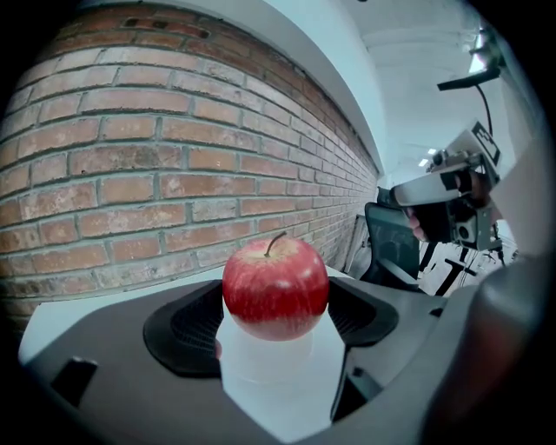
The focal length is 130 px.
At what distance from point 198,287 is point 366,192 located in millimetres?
1886

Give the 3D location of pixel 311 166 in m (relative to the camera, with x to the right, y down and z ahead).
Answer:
(0.143, -0.224, 0.512)

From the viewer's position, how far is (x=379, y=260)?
493 mm

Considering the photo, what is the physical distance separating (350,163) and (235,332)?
43.04 inches

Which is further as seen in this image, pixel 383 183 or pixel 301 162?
pixel 383 183

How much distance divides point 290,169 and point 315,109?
319 mm

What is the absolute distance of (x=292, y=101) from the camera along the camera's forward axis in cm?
35.7

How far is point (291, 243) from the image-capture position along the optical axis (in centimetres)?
7.9

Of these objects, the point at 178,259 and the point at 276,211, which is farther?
the point at 276,211

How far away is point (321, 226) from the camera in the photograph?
0.708 meters

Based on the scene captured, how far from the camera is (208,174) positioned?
260 millimetres

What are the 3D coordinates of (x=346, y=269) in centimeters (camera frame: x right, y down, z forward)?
(87.2, 62.7, 148.2)

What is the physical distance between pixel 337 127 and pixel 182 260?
2.948ft

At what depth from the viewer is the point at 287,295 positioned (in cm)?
5.7

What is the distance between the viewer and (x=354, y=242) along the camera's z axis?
1.379 m

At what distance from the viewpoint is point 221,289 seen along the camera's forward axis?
7.3 centimetres

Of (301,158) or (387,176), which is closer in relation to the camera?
(301,158)

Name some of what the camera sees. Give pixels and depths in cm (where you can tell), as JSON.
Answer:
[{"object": "red brick wall", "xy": [131, 174]}, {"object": "red apple", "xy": [275, 291], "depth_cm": 5.6}]
